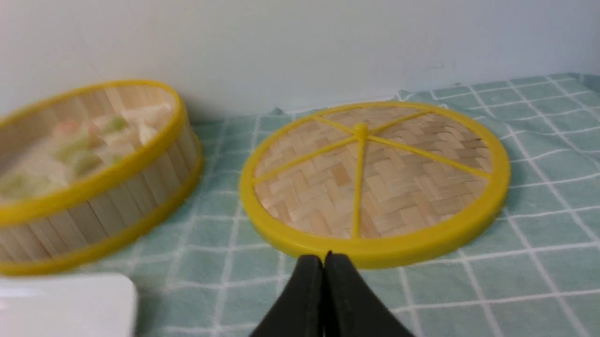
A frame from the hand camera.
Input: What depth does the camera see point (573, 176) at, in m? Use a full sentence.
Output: The distance between the lens and point (573, 176) is 0.355 meters.
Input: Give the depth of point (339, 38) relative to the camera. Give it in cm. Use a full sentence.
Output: Point (339, 38) is at a depth of 49.0 centimeters.
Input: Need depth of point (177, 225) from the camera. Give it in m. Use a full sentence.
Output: The range from the camera to point (177, 225) is 0.400 meters.
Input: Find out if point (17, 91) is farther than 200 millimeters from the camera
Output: yes
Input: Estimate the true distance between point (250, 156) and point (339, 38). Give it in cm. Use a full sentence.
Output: A straight line from point (250, 156) to point (339, 38) would be 17.6 centimeters long.
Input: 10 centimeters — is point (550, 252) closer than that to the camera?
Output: no
